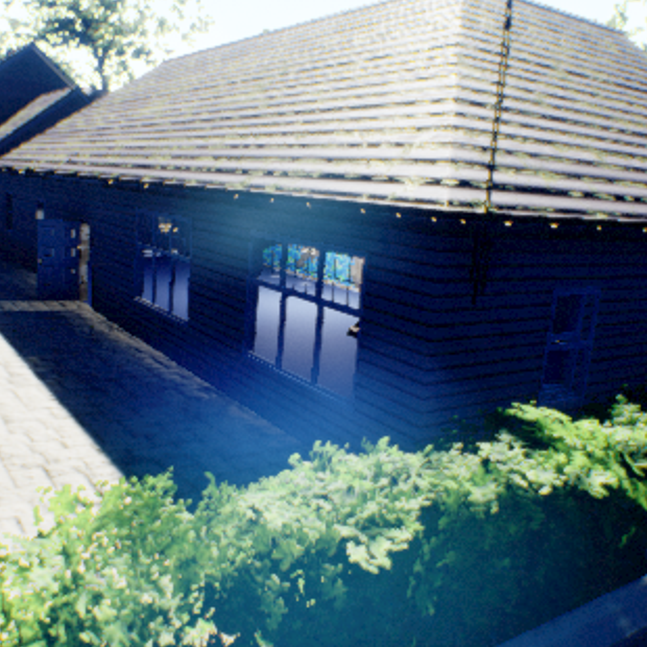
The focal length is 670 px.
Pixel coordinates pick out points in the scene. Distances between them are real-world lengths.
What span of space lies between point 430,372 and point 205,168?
6401mm

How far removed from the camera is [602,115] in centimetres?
1131

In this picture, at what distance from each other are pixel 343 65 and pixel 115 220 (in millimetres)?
6475

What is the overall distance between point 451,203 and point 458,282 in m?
0.99

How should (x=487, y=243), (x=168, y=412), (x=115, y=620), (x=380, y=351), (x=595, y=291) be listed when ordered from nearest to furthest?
(x=115, y=620) < (x=487, y=243) < (x=380, y=351) < (x=595, y=291) < (x=168, y=412)

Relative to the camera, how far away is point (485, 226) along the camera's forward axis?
6.83m

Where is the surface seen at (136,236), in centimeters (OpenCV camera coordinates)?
(-413, -194, 1441)

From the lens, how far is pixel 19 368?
1178 centimetres

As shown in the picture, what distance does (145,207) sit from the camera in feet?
45.8

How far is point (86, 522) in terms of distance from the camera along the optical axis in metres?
3.80

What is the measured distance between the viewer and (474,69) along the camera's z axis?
395 inches

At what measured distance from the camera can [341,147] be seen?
31.1 ft

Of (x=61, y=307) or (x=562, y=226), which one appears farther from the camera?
(x=61, y=307)

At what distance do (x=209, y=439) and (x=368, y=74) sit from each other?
6759 mm

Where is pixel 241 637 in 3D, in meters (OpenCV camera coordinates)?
(-0.49, 1.80, 3.88)

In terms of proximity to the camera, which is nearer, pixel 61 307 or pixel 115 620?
pixel 115 620

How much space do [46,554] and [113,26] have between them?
60.5 meters

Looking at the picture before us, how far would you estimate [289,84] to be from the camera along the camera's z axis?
13.5m

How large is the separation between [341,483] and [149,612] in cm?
149

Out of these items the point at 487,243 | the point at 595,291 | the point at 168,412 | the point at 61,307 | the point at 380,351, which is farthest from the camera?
the point at 61,307

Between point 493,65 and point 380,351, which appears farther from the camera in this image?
point 493,65

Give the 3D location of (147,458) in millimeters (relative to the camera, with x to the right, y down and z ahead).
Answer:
(-2301, 1720, 8577)

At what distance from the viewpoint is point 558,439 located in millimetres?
5639
